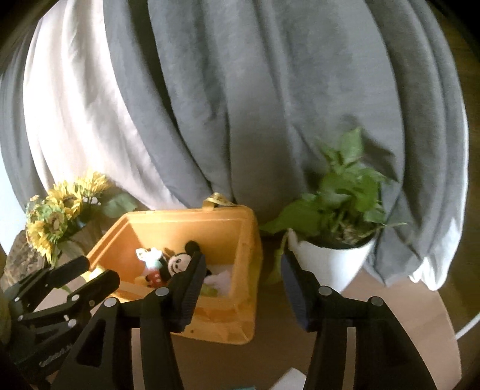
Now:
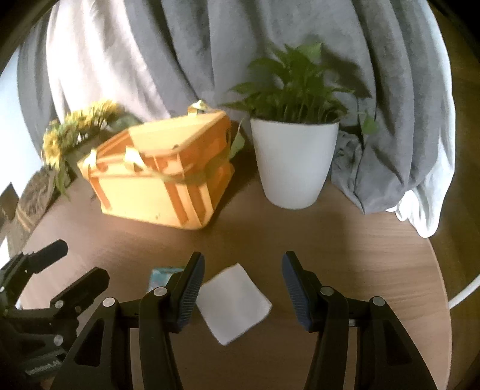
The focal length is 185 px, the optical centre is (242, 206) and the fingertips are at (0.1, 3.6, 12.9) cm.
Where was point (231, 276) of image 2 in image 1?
[291, 379]
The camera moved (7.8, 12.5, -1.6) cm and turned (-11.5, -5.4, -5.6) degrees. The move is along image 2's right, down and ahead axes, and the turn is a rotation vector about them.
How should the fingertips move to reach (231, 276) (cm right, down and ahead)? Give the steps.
Same point in image 1: (291, 379)
Lens distortion: too large to triangulate
Depth by eye ≈ 21.9 cm
Right of the camera ≈ -1.4 cm
Down from the camera ≈ 8.7 cm
From the fingertips = (right, down, depth) − fingertips = (-1.4, 8.7, 21.9) − (0.1, 3.6, 12.9) = (-1.5, 5.1, 9.0) cm
Between the fingers? no
